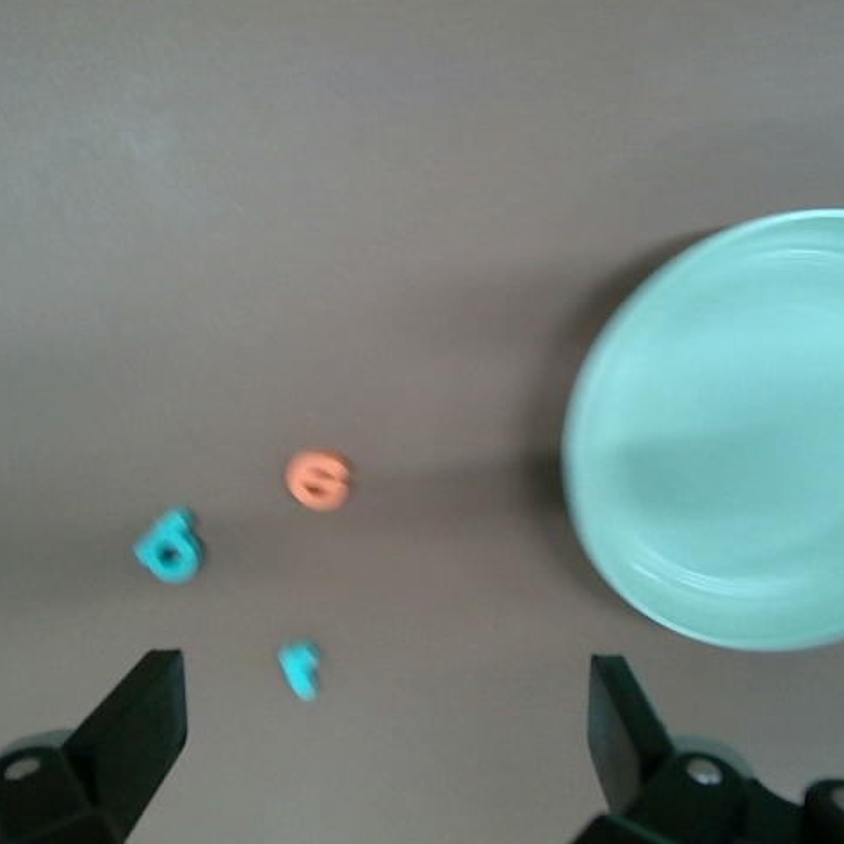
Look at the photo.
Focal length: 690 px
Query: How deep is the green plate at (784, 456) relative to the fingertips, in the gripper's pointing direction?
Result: 0.156 m in the pointing direction.
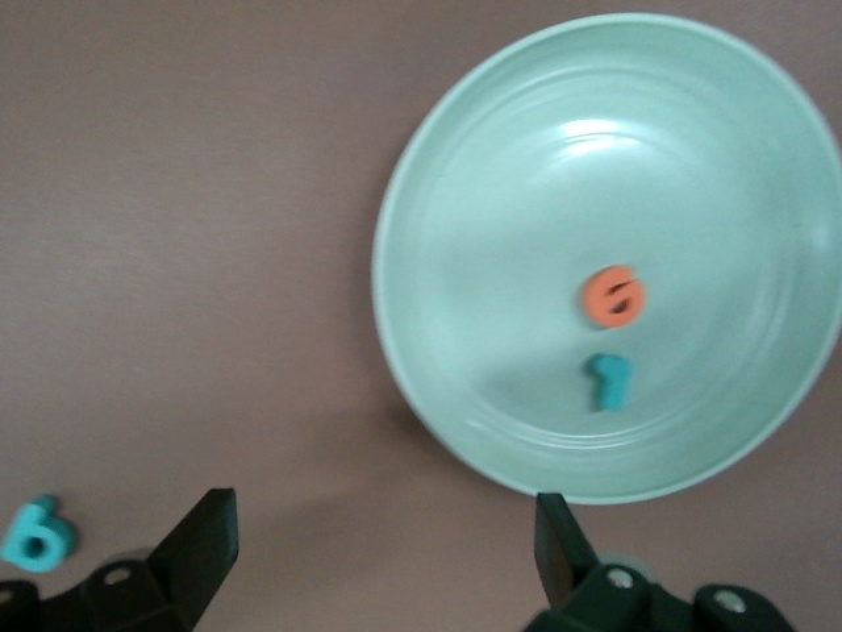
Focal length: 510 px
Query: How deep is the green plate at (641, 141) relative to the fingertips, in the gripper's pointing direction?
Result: 0.068 m in the pointing direction.
